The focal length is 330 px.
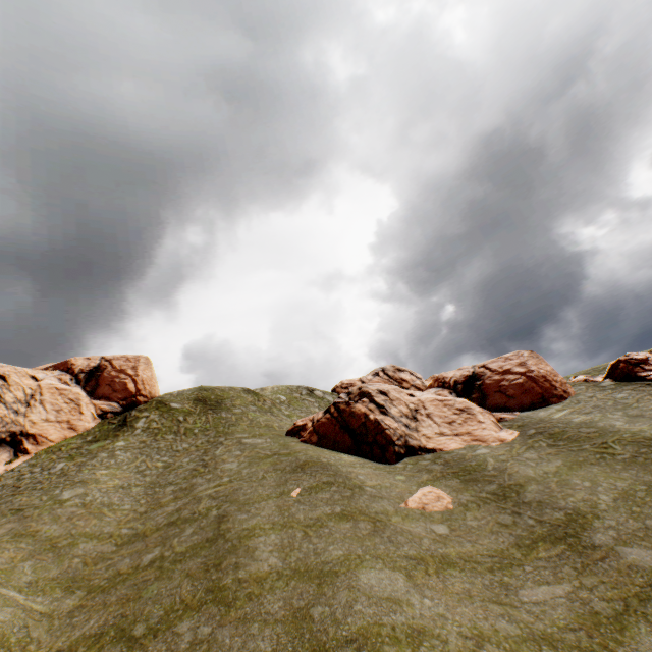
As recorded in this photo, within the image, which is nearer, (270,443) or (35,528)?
(35,528)

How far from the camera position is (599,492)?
1431cm

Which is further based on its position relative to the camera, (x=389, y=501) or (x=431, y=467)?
(x=431, y=467)

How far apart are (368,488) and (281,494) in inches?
192

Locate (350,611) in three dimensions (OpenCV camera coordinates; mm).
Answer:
(748, 8567, 9773)

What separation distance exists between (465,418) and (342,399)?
10669mm

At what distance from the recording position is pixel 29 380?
37.2m

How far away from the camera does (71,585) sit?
13.7m

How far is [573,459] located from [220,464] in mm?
22973

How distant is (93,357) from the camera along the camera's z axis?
4403cm

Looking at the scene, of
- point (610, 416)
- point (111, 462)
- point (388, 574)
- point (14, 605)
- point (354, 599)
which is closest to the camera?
point (354, 599)

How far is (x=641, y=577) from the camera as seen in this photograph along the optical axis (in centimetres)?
1012

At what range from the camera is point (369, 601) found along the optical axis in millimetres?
10062

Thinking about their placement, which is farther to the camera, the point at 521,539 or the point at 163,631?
the point at 521,539

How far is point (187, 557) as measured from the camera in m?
14.0

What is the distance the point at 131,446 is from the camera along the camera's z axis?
3072cm

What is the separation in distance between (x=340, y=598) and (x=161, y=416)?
3207 cm

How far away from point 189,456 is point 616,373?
4024cm

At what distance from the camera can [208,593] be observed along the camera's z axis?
11570mm

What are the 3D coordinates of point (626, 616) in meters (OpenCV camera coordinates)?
(8.51, 8.25, 9.24)

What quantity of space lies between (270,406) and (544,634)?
35818mm

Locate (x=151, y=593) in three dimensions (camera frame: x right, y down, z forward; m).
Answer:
(-6.62, 10.14, 12.36)

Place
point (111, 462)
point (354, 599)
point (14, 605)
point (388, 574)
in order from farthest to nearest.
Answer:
point (111, 462), point (14, 605), point (388, 574), point (354, 599)
